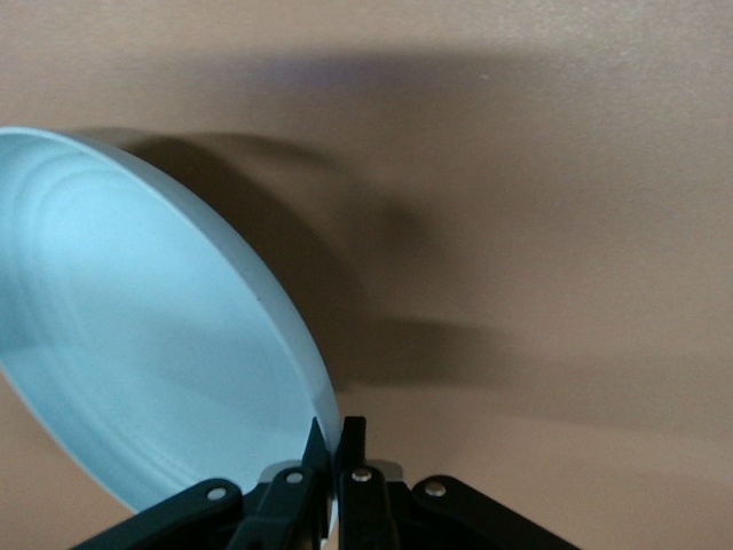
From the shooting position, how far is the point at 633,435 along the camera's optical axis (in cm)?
18.6

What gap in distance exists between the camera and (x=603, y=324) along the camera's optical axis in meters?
0.168

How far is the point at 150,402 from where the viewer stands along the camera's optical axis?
0.667ft

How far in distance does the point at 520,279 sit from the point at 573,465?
3.80 inches

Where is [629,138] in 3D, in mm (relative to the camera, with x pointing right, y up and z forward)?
(83, 44, 140)

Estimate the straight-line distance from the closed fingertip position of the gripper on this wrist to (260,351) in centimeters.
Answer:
4.4

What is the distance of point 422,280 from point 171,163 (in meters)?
0.111

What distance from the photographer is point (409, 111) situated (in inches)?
5.96

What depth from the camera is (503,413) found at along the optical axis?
0.637 feet

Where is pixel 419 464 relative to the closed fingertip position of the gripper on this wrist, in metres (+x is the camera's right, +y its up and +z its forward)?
(0.036, -0.032, 0.053)

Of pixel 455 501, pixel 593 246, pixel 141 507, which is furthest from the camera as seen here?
pixel 141 507

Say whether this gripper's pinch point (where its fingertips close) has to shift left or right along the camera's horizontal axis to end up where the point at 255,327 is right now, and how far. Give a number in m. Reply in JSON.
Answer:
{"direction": "left", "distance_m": 0.032}

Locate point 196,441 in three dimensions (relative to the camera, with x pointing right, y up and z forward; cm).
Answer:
(-7.9, -7.5, 20.2)

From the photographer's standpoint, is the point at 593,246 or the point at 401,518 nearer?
the point at 401,518

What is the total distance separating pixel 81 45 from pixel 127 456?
7.07 inches

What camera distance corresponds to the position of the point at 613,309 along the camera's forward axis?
0.165 meters

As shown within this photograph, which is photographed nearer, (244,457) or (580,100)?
(580,100)

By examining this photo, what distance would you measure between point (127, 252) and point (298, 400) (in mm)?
86

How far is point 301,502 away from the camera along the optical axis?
0.347 feet

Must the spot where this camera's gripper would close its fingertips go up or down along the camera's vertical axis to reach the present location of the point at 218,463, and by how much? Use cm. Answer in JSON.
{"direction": "down", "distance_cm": 2.5}

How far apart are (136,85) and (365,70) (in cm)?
9.0

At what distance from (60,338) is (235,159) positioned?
11.5 cm

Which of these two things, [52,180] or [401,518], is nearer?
[401,518]

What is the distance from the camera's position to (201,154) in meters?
0.174

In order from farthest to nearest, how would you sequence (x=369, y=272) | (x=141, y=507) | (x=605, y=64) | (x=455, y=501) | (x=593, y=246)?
(x=141, y=507), (x=369, y=272), (x=593, y=246), (x=605, y=64), (x=455, y=501)

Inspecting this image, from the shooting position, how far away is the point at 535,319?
0.567 ft

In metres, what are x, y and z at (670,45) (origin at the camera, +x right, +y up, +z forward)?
(0.088, 0.068, 0.128)
